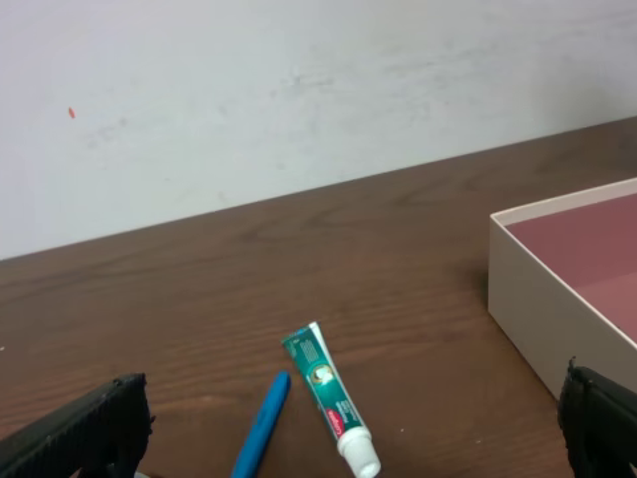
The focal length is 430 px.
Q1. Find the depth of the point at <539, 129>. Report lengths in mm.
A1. 631 mm

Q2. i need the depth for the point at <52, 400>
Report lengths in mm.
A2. 361 mm

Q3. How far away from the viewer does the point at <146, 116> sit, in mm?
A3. 551 mm

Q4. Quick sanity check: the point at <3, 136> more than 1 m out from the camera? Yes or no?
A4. no

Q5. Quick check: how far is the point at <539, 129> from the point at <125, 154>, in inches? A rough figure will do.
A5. 23 in

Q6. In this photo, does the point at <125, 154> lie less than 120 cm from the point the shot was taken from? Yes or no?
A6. yes

